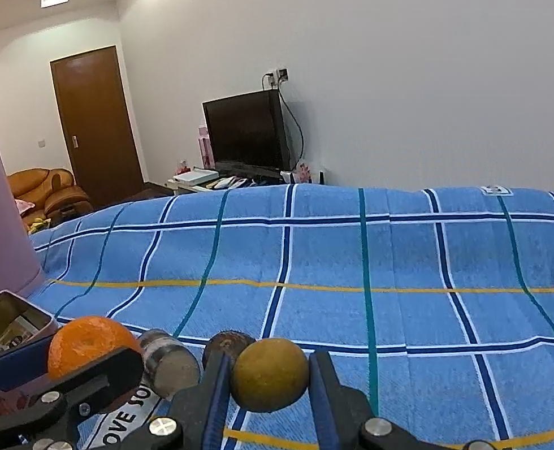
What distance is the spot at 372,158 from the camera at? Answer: The spot at 372,158 sits about 1.5 meters away.
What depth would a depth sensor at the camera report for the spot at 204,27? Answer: Looks like 2.2 meters.
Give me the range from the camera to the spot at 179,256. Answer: Its depth is about 0.4 meters.
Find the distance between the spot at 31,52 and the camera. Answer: The camera is 3.1 meters from the spot at 31,52.
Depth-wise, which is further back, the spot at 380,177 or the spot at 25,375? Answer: I think the spot at 380,177.
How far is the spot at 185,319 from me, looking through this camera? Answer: The camera is 0.3 meters from the spot at 185,319.
